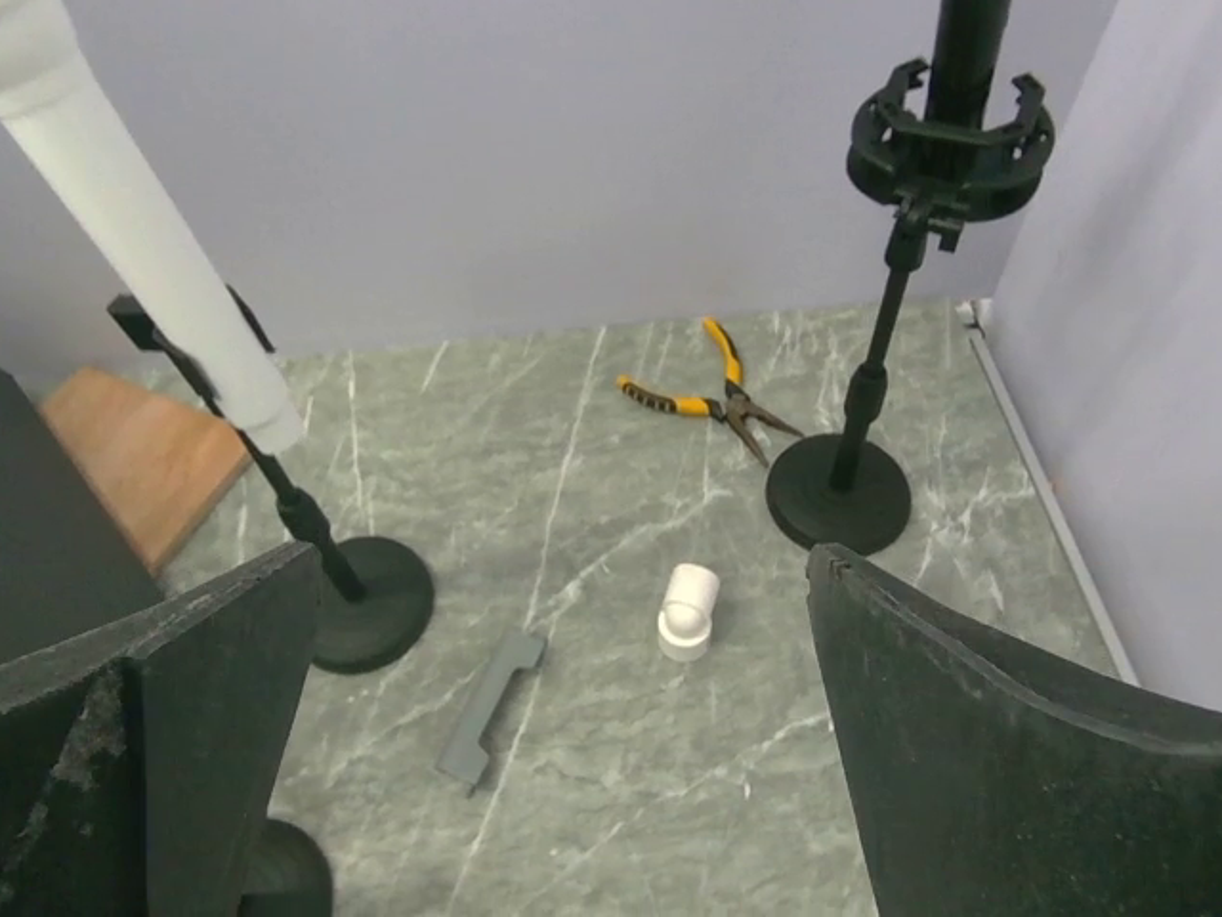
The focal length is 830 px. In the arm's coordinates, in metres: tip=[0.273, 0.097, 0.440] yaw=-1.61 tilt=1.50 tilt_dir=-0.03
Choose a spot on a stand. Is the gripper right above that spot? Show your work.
Stand: pixel (936, 167)
Spot straight below the gripper: (653, 910)
Offset right in the picture ≈ 0.175 m
Offset up in the picture ≈ 0.315 m
Picture right, in the arm's axes = (cos(yaw), sin(yaw)) = (cos(-1.61), sin(-1.61)) = (-0.039, -0.999)
Picture up, in the arm's axes = (-sin(yaw), cos(yaw)) = (0.999, -0.039)
Move = offset right * picture right + offset up * picture up = 0.175 * (-0.039, -0.999) + 0.315 * (0.999, -0.039) = (0.308, -0.187) m
Target = tip + move = (0.273, 0.097) + (0.308, -0.187) = (0.581, -0.090) m
Distance to move = sqrt(0.308^2 + (-0.187)^2) = 0.360 m
Lined up (within 0.02 m)? 0.360 >= 0.02, so no
